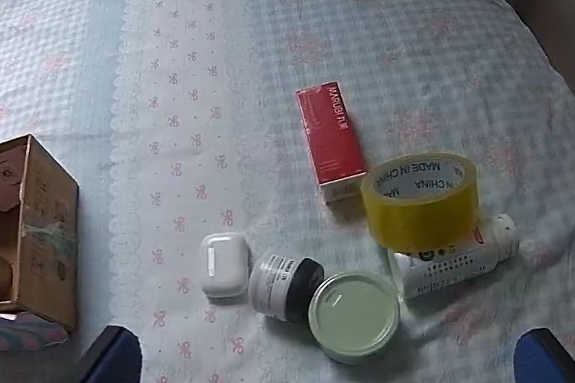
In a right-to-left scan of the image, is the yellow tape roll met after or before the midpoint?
before
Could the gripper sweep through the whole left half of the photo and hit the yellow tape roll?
no
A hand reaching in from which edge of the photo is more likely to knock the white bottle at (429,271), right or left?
right
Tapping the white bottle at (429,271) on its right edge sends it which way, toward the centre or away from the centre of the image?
toward the centre
